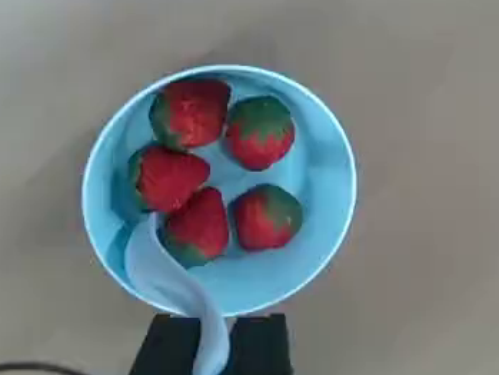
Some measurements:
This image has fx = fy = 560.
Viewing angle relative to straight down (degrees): 25°
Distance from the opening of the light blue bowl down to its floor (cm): 4cm
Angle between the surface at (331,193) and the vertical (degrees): 18°
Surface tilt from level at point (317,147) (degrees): 70°
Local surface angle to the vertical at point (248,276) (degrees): 18°
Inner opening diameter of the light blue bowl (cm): 11cm
